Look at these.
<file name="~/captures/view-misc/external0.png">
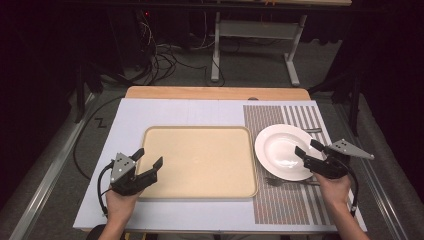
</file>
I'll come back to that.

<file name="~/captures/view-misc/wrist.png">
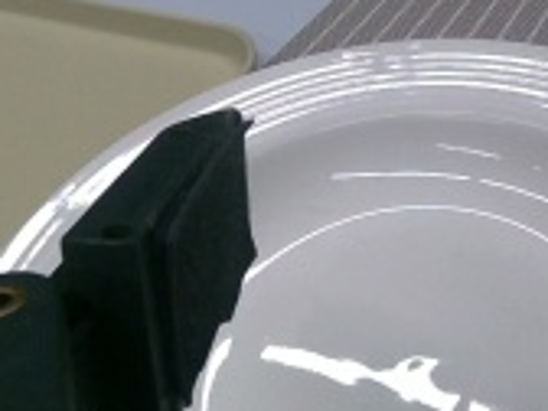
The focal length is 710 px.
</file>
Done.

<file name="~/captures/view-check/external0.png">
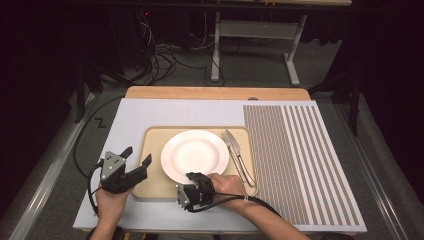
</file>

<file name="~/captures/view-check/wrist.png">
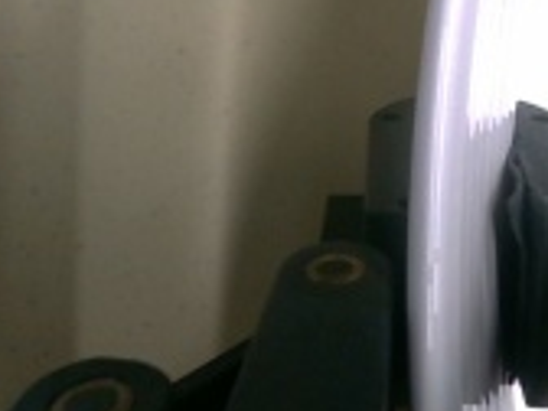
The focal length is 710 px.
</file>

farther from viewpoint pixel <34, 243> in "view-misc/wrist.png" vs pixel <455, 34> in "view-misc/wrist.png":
Pixel <455, 34> in "view-misc/wrist.png".
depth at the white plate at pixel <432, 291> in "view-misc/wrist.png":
20.0 cm.
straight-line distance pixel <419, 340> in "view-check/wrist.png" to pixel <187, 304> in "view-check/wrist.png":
4.1 cm.
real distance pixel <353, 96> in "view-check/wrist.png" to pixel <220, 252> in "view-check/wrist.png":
3.1 cm.
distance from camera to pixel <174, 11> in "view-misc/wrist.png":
35.9 cm.
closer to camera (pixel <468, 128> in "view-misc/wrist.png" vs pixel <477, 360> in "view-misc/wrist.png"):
Pixel <477, 360> in "view-misc/wrist.png".
